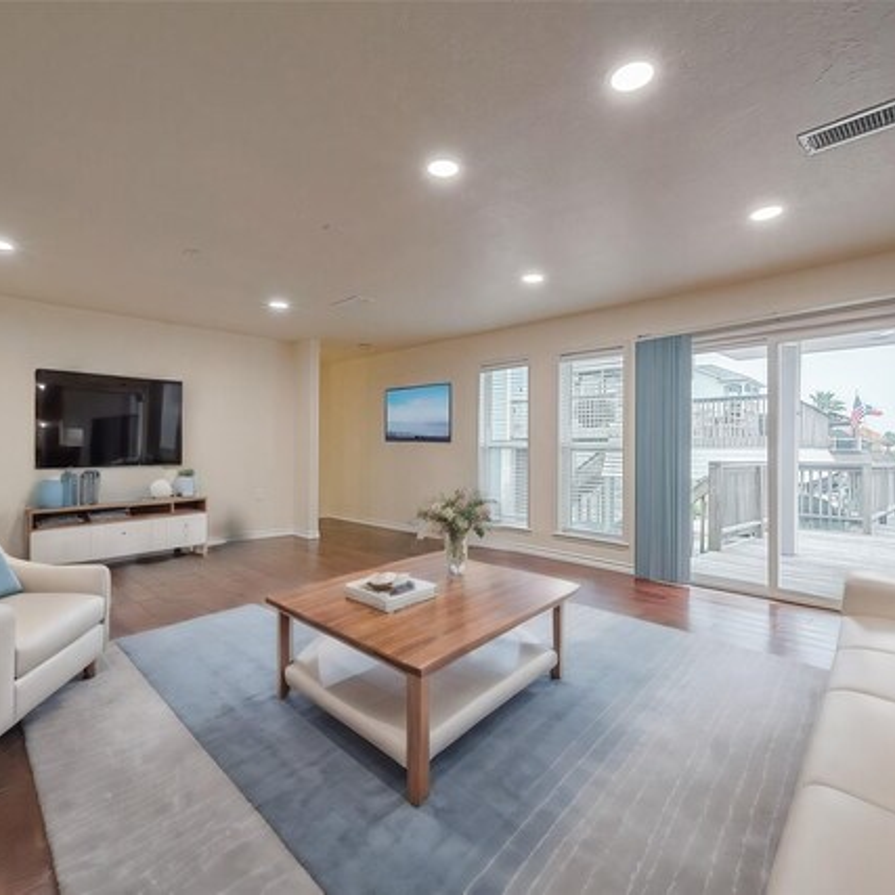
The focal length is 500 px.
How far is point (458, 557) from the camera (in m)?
2.704
